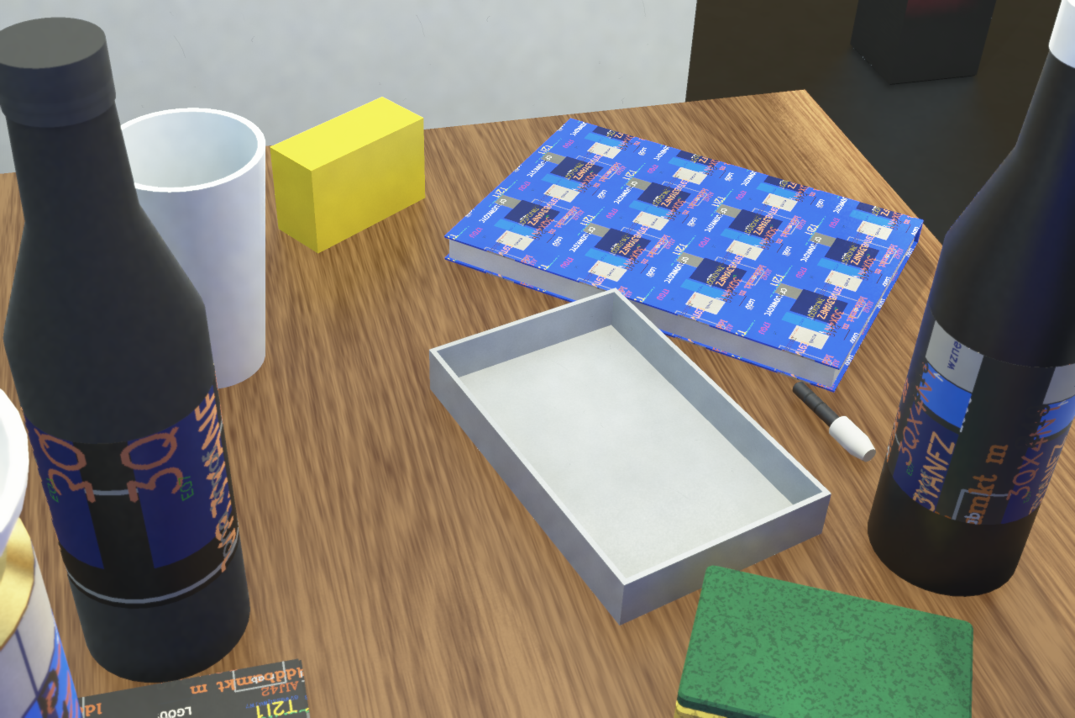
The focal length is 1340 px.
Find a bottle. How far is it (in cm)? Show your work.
Location: (115, 374)
Edges: (11, 374), (207, 321)
Apparent span = √((207 − 11)² + (374 − 321)²) = 203 px
Physical span ≈ 5.8 cm
Distance from the camera = focal length × physical span ÷ apparent span = 1340 × 5.8 ÷ 203 = 38.3 cm
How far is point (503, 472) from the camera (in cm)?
55.9
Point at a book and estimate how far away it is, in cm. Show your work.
Location: (694, 248)
Edges: (505, 179), (881, 307)
Apparent span = √((881 − 505)² + (307 − 179)²) = 397 px
Physical span ≈ 20.9 cm
Distance from the camera = focal length × physical span ÷ apparent span = 1340 × 20.9 ÷ 397 = 70.5 cm
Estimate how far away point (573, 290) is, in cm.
65.7
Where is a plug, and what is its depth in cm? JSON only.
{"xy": [837, 424], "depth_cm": 58.2}
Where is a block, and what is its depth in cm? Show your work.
Location: (348, 173)
Edges: (276, 207), (423, 141)
Apparent span = √((423 − 276)² + (207 − 141)²) = 161 px
Physical span ≈ 8.4 cm
Distance from the camera = focal length × physical span ÷ apparent span = 1340 × 8.4 ÷ 161 = 69.9 cm
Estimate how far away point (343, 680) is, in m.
0.48
